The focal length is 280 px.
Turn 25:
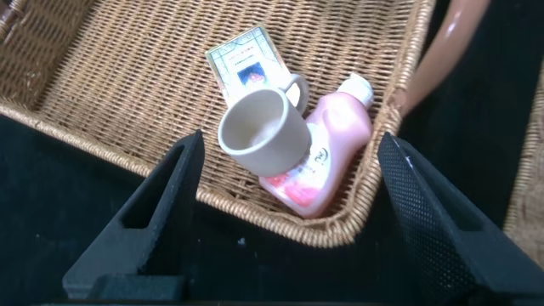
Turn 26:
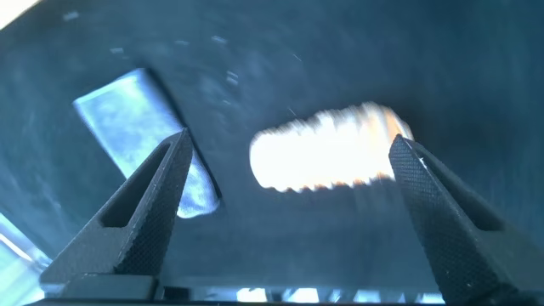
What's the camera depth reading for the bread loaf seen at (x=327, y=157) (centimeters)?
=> 23.4 centimeters.
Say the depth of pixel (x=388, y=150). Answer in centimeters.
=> 21.8 centimeters.
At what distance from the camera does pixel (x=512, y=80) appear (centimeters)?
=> 19.4 centimeters.
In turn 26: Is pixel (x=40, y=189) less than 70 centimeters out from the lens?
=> Yes.
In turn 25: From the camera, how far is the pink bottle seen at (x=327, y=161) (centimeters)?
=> 18.6 centimeters.
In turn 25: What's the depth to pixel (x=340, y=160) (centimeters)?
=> 18.7 centimeters.
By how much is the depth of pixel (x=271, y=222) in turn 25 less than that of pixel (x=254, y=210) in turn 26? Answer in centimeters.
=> 18.4 centimeters.
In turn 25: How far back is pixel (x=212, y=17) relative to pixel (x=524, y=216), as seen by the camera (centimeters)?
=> 10.4 centimeters.
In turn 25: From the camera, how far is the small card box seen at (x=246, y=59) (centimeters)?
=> 23.3 centimeters.
